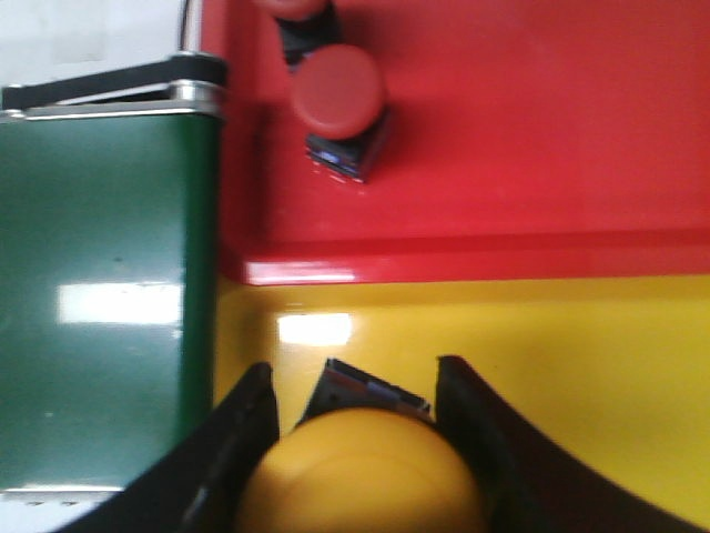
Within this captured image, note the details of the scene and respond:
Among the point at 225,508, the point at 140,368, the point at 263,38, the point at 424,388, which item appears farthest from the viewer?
the point at 263,38

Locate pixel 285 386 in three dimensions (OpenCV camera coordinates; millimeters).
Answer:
(-33, 68, 278)

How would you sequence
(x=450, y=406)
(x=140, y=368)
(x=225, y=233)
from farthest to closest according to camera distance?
(x=225, y=233)
(x=140, y=368)
(x=450, y=406)

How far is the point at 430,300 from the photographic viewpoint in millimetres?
271

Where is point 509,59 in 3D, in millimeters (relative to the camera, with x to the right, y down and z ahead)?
(83, -101, 287)

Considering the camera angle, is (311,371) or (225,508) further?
(311,371)

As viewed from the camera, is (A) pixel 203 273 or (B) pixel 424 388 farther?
(B) pixel 424 388

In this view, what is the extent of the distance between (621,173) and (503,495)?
24.5 cm

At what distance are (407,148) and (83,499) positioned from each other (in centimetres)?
21.4

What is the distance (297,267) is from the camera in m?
0.252

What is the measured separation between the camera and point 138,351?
0.219 meters

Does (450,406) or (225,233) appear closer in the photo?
(450,406)

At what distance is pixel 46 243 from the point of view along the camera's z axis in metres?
0.226

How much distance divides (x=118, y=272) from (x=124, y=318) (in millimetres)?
19

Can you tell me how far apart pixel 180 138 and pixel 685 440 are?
0.884ft

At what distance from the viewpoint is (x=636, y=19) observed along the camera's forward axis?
0.931ft

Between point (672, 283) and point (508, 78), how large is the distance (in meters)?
0.131

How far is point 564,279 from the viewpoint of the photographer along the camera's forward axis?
0.269 metres

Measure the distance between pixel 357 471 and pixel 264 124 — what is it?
23.4cm

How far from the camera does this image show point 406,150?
0.285m

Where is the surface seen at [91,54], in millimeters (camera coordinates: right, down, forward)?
(-145, -110, 307)

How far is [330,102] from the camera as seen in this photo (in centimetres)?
21.4

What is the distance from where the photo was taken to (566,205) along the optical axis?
276 mm
